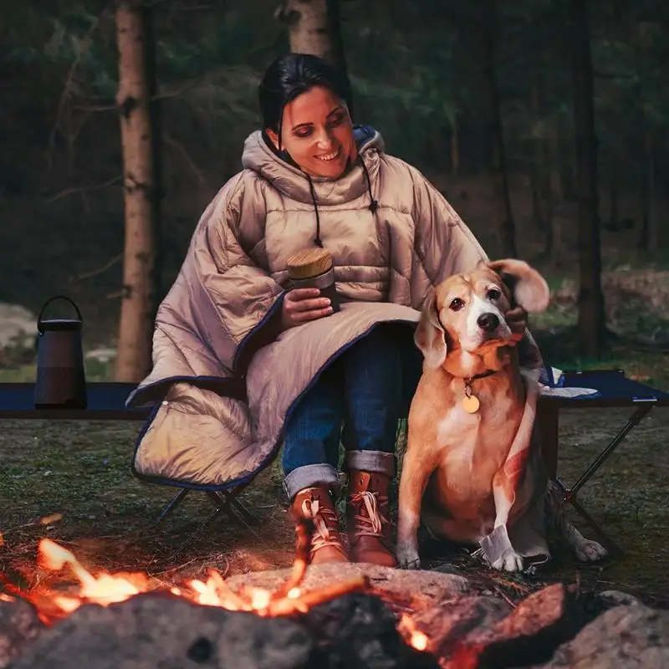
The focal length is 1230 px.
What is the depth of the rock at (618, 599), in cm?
302.9
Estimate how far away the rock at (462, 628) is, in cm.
285.0
